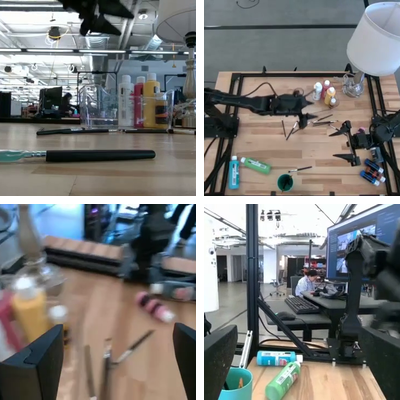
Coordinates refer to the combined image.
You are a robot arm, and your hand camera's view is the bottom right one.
gripper centering move for the green bottle seen at (285, 378) = 0.1in left, then 12.4in down.
end effector to the green bottle seen at (285, 378) axial = 11.4in.
